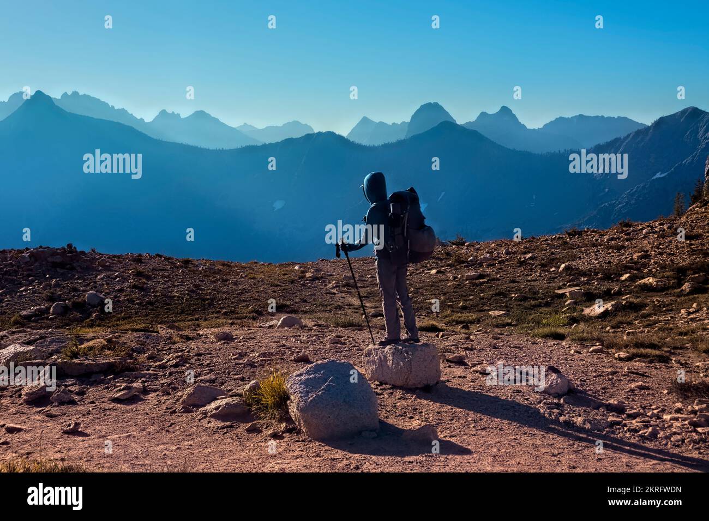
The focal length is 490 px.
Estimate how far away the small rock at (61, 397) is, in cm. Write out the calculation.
Opposite edges: (49, 399), (74, 399)
Physical span ≈ 37.8 cm
Span in the image = 74 − 49 = 25 px
Depth = focal length × physical span ÷ span in the image = 490 × 37.8 ÷ 25 = 740.9 cm
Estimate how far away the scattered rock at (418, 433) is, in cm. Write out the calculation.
Opposite edges: (402, 438), (436, 429)
Physical span ≈ 39.3 cm
Span in the image = √((436 − 402)² + (438 − 429)²) = 35 px
Depth = focal length × physical span ÷ span in the image = 490 × 39.3 ÷ 35 = 550.2 cm
